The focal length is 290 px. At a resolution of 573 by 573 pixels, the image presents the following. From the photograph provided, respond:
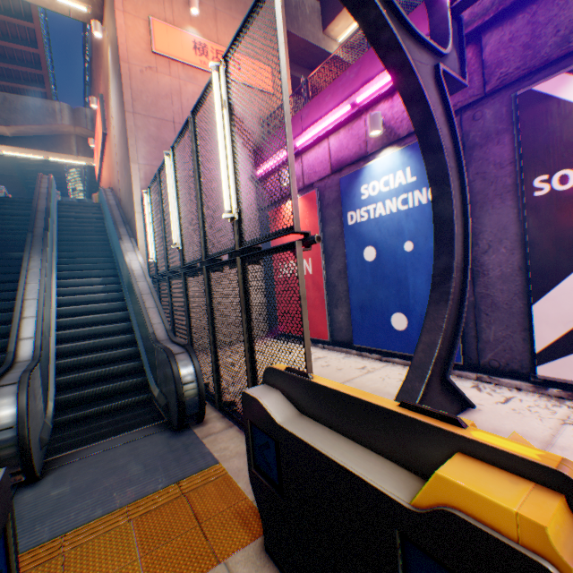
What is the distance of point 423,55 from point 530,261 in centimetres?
333

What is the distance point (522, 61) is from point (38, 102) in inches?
1008

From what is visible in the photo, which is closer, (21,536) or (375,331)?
(21,536)

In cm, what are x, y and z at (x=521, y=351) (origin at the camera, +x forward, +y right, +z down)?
(464, 381, 105)

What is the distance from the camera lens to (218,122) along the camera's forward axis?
3521mm

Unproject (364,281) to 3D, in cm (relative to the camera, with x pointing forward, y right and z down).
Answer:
(695, 190, -12)

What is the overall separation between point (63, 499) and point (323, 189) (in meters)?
7.81

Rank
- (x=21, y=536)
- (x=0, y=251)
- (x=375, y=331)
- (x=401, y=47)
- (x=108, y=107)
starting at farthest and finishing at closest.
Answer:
(x=108, y=107), (x=0, y=251), (x=375, y=331), (x=401, y=47), (x=21, y=536)

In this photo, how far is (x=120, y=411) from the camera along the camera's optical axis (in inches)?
202

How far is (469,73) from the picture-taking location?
4891mm

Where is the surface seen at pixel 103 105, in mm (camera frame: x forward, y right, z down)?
(12625, -8068, -7989)

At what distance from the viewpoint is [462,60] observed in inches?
173

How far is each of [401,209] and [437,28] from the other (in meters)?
2.84

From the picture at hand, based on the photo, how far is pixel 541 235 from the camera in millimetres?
4227

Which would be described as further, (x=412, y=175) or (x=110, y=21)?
(x=110, y=21)

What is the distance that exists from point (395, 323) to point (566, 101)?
4377mm

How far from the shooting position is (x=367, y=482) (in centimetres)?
131

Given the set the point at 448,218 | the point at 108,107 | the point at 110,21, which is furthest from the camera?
the point at 108,107

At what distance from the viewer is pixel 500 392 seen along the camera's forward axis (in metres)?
4.56

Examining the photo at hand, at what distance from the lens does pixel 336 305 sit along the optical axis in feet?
26.3

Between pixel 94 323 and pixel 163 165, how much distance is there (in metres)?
4.01

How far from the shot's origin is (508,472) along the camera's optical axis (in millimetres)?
1019

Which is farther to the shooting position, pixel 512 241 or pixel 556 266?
pixel 512 241
